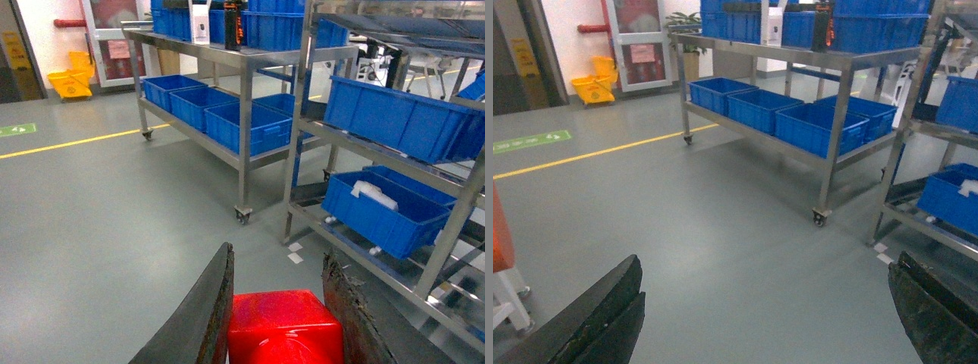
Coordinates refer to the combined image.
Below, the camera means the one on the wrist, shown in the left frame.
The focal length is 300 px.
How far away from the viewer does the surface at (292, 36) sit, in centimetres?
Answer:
Around 142.4 cm
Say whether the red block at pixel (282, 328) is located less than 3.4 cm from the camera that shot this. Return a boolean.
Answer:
False
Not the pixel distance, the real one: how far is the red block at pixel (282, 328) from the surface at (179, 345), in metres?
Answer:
Around 0.031 m
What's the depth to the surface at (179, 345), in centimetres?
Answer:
Around 6.3 cm
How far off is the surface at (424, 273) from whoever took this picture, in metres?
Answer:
Around 0.967 m
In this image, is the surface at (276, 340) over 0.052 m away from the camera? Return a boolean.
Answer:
True
